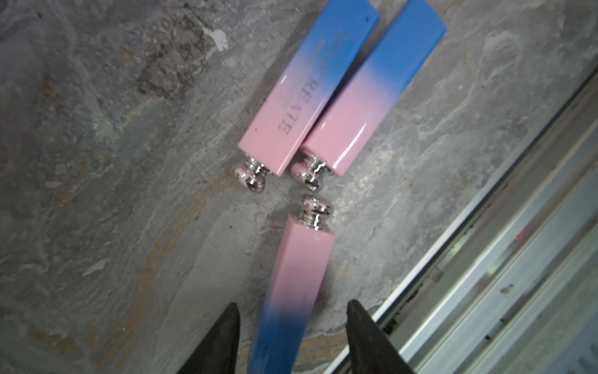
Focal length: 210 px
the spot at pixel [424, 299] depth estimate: 0.12 metres
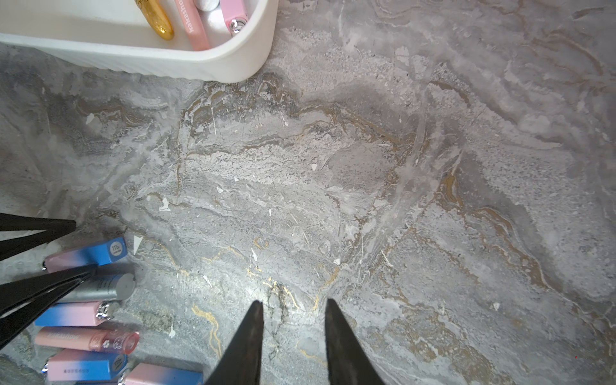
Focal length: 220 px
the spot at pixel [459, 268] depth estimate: 0.20 metres
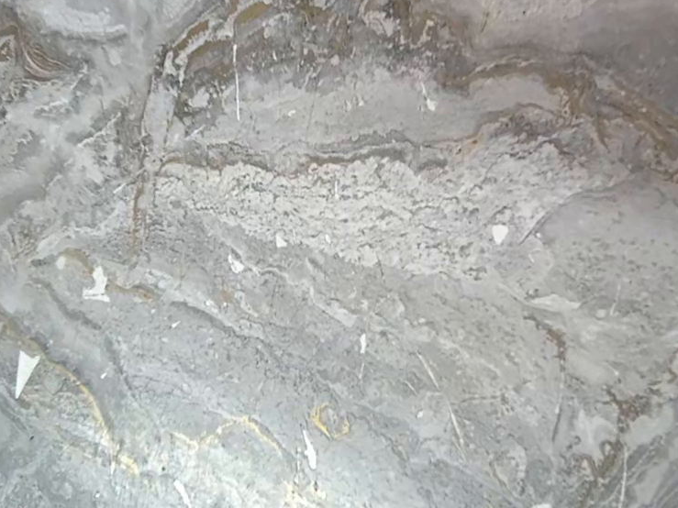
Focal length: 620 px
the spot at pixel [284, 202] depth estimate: 0.23 metres
